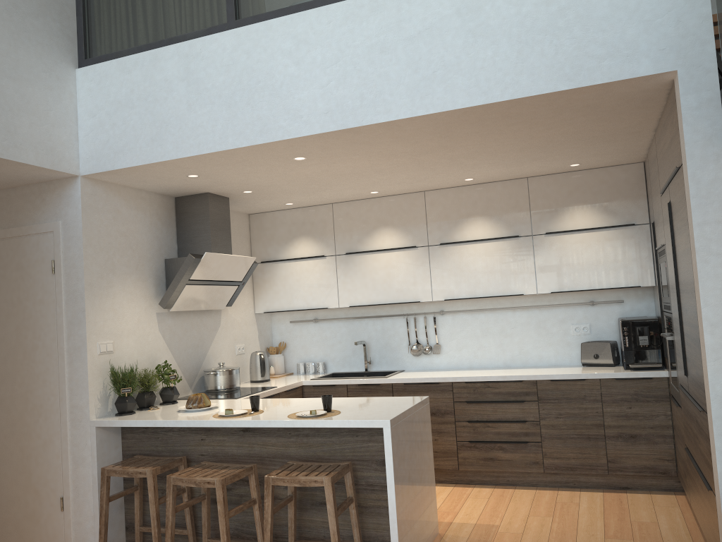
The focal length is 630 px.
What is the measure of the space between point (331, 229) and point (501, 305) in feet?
5.41

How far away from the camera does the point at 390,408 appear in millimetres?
3596

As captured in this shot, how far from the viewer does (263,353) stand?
551cm

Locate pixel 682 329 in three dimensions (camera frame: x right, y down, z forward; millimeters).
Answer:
(1756, 321, 3411)

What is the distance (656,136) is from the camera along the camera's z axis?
3.85 m

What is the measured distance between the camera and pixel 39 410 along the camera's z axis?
4.06 metres

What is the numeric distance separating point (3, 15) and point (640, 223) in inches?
176

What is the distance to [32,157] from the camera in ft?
12.1

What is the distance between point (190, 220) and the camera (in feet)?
15.9

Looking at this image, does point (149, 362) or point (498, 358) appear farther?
point (498, 358)

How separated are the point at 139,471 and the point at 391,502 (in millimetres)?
1479

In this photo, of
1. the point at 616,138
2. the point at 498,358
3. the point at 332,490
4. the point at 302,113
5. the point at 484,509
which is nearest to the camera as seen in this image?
the point at 332,490

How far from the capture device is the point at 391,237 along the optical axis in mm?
5443

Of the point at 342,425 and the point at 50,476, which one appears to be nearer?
the point at 342,425

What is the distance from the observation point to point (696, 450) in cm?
329

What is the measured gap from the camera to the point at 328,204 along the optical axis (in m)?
5.67

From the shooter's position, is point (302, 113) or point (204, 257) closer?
point (302, 113)

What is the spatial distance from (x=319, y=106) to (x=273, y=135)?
0.31 meters

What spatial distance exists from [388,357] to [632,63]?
3.51 m

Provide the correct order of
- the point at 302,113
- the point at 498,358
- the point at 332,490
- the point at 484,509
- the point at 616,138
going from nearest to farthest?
the point at 332,490, the point at 302,113, the point at 616,138, the point at 484,509, the point at 498,358

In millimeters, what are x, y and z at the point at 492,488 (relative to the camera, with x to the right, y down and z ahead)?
(1006, 1658, 4782)

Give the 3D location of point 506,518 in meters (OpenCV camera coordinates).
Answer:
(0.95, 1.62, 4.10)

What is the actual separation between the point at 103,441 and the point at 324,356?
7.89 feet
